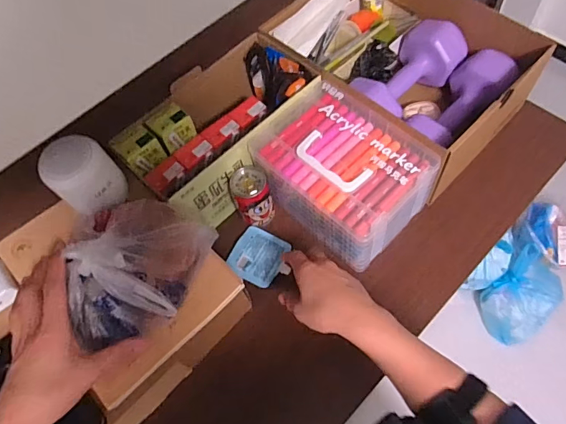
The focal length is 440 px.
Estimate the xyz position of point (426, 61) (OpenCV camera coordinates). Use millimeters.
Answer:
(229, -239, 683)

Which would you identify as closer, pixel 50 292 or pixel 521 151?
pixel 50 292

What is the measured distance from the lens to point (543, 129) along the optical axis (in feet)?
2.23

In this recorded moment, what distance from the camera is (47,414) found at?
0.39 meters

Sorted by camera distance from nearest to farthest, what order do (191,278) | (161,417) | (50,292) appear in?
(50,292)
(191,278)
(161,417)

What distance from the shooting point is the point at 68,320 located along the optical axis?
1.401 ft

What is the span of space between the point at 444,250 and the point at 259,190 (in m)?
0.28

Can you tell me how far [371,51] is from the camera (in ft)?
2.32

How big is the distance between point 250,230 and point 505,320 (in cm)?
115.2

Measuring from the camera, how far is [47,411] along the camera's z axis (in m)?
0.39

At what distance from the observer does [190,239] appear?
510 mm

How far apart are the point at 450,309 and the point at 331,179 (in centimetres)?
121.0

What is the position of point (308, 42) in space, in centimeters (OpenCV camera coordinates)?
(4.3, -27.0, 69.7)

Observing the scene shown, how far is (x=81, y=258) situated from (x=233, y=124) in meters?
0.29

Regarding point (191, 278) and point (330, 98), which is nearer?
point (191, 278)

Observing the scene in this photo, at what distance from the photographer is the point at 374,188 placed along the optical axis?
0.54 meters

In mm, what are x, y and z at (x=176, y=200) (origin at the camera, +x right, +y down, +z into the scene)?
(-129, -15, 546)

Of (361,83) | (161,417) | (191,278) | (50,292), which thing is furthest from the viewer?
(361,83)

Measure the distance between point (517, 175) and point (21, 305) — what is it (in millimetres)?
674

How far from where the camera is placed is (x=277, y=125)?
1.990ft

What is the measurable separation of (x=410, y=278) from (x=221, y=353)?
0.28 metres

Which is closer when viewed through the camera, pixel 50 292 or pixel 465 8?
pixel 50 292

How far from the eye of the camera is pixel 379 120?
22.93 inches
